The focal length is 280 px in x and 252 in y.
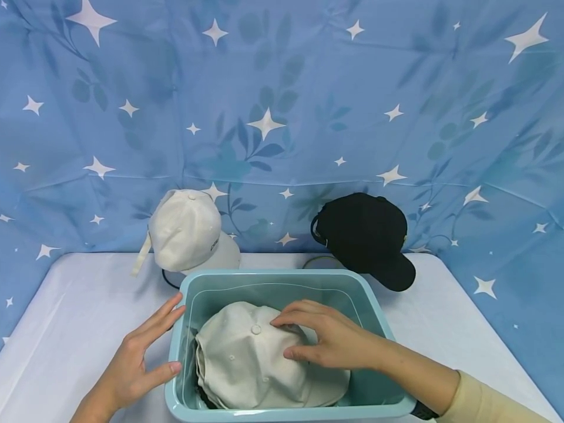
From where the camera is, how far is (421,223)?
76.3 cm

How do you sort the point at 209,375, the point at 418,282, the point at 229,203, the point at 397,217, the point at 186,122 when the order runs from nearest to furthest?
the point at 209,375 < the point at 186,122 < the point at 397,217 < the point at 229,203 < the point at 418,282

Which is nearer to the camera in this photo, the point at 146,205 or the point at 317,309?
the point at 317,309

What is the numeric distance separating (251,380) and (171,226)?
301 millimetres

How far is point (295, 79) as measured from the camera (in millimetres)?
426

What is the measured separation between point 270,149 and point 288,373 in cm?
40.4

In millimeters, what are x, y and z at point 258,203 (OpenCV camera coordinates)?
(-54, -20, 616)

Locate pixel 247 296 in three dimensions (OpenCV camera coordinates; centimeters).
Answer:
(-7.0, 19.1, 55.7)

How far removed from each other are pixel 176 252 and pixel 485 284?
27.18 inches

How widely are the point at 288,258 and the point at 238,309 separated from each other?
0.329 metres

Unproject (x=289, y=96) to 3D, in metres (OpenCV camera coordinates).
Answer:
(0.010, -0.203, 0.444)

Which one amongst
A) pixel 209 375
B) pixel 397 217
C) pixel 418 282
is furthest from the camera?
pixel 418 282

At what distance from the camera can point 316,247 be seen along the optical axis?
78.4 centimetres

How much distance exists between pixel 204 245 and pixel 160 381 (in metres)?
0.251

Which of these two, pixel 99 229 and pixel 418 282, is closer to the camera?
pixel 99 229

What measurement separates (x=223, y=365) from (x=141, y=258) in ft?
0.858

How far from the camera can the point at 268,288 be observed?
1.797ft

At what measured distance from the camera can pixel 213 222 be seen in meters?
0.517

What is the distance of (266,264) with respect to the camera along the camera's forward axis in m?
0.719

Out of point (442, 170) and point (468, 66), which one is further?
point (442, 170)

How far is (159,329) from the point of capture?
368 millimetres

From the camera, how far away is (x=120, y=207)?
587 mm

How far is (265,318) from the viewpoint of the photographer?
1.434 feet
